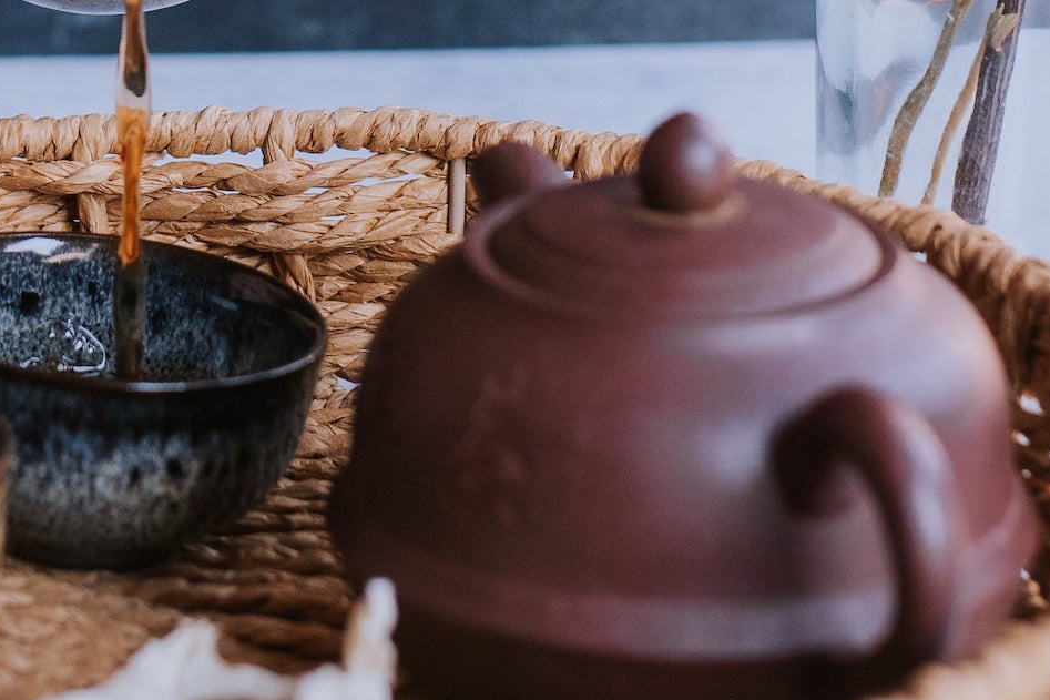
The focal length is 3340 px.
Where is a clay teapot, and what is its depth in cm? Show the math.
Location: (680, 455)
Endpoints: (355, 439), (1015, 477)
Size in the image = √((1015 - 355)² + (477 - 439)²) = 661 px
Actual size ≈ 10.0 cm
Depth = focal length × actual size / size in the image = 3340 × 10.0 / 661 = 50.5 cm
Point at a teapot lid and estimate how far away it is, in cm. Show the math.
Location: (685, 235)
Endpoints: (470, 235), (888, 246)
Size in the image = √((888 - 470)² + (246 - 235)²) = 418 px
Actual size ≈ 6.5 cm
Depth = focal length × actual size / size in the image = 3340 × 6.5 / 418 = 51.9 cm
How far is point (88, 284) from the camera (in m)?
0.656
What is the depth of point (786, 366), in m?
0.498
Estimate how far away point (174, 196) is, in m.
0.687
